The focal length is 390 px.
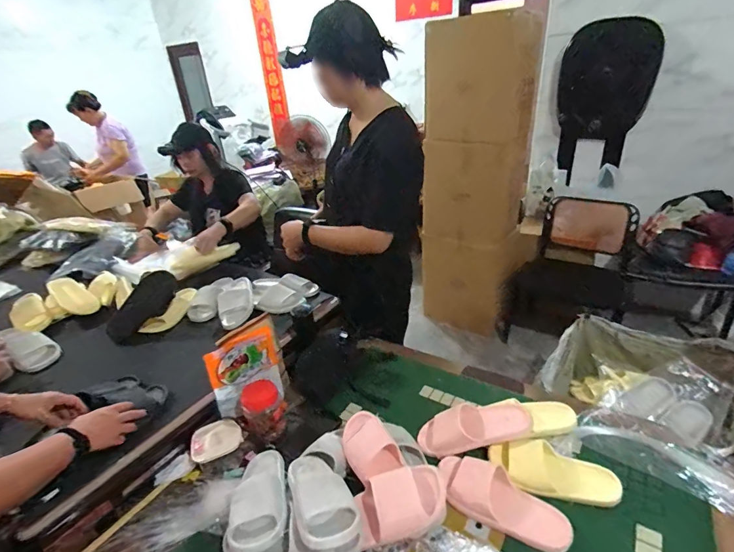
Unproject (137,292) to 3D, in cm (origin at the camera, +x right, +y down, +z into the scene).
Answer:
(-71.3, 5.2, 121.2)

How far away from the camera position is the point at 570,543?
65.9 cm

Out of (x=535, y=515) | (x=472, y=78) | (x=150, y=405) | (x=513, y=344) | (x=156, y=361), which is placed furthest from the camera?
(x=513, y=344)

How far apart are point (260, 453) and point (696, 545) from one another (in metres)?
0.837

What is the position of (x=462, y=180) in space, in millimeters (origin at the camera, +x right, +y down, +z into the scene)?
(525, -523, 2124)

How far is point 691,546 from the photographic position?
0.653 meters

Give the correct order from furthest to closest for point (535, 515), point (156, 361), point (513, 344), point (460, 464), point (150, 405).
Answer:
point (513, 344) → point (156, 361) → point (150, 405) → point (460, 464) → point (535, 515)

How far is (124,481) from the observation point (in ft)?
2.672

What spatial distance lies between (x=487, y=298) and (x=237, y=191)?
59.10 inches

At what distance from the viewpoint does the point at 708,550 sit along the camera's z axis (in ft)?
2.117

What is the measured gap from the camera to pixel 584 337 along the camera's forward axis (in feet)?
3.872

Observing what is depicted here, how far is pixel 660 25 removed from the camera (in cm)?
173.3

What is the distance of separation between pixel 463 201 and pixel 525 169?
15.70 inches

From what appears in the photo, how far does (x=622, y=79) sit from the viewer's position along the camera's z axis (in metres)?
1.861

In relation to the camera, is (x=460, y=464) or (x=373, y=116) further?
(x=373, y=116)

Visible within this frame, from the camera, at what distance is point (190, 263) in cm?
142.1

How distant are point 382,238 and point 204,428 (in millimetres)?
653

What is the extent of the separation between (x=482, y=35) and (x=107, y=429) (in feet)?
6.161

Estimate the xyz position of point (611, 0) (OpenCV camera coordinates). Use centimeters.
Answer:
(112.0, -125.9, 176.7)

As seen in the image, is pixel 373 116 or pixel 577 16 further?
pixel 577 16

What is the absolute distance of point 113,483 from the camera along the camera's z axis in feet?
2.623

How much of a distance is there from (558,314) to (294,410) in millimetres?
1622

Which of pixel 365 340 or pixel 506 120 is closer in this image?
pixel 365 340
